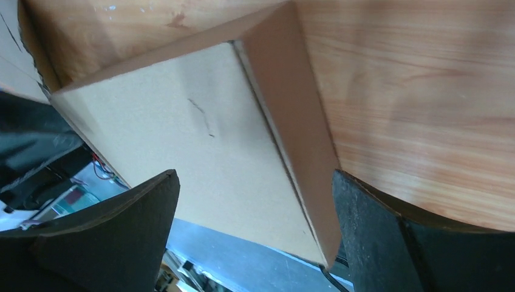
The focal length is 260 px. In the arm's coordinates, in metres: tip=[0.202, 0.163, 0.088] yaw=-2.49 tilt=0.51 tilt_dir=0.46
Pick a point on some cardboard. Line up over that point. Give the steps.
Cardboard: at (204, 109)
Spot straight below the gripper: (257, 158)
Error right in the picture ≈ -0.035 m
Error up in the picture ≈ 0.025 m
Picture right, in the arm's axes = (cos(yaw), sin(yaw)) = (cos(-2.49), sin(-2.49)) = (-0.795, -0.606)
Picture up, in the arm's axes = (-sin(yaw), cos(yaw)) = (0.606, -0.795)
Move = error right * picture right + error up * picture up = -0.035 * (-0.795, -0.606) + 0.025 * (0.606, -0.795) = (0.043, 0.001) m
New position = tip + move = (0.202, 0.163) + (0.043, 0.001) = (0.245, 0.164) m
Distance to move = sqrt(0.043^2 + 0.001^2) = 0.043 m
Already lined up (within 0.02 m)? 0.043 >= 0.02, so no
